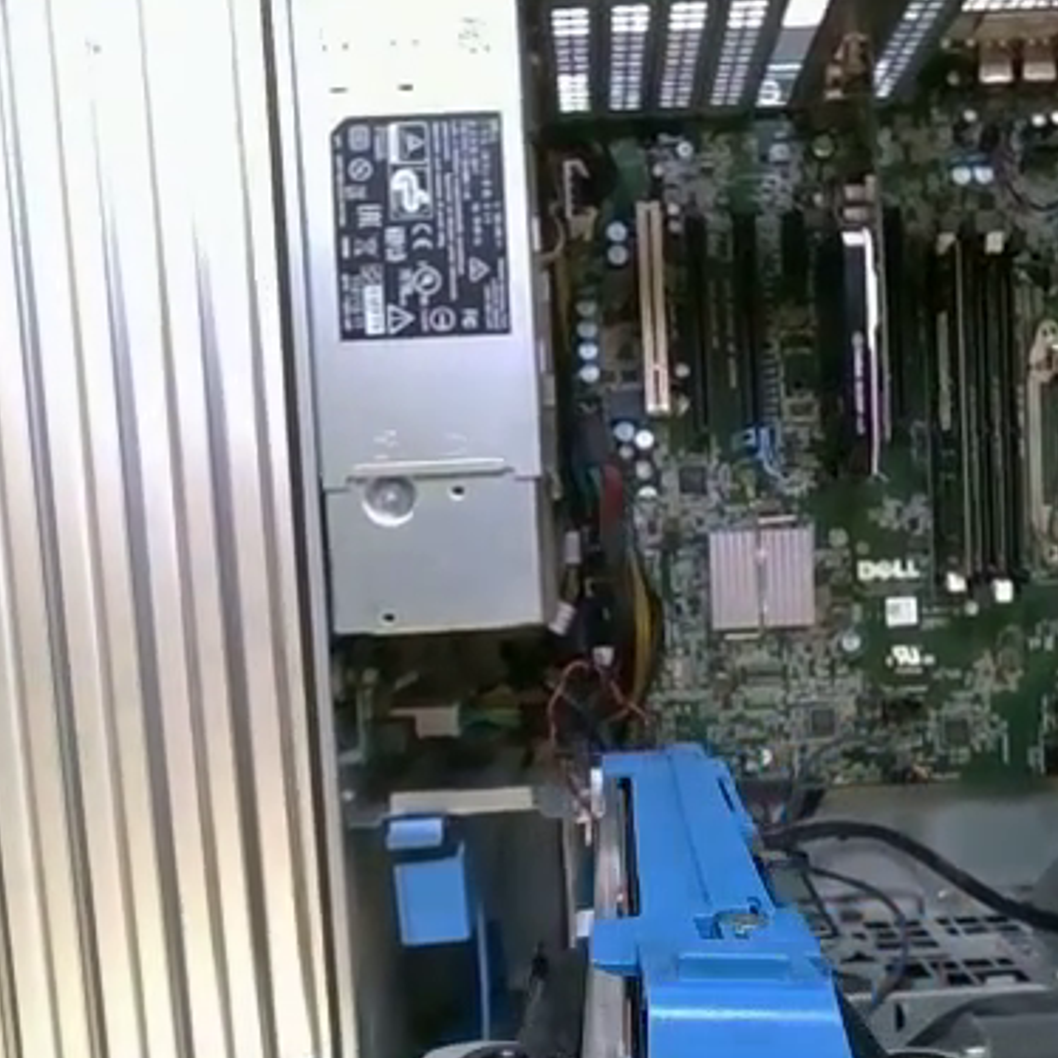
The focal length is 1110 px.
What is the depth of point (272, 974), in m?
0.51
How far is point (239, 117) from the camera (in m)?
0.48
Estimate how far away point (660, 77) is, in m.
0.42
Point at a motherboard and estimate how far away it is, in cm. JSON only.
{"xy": [949, 380], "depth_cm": 46.3}
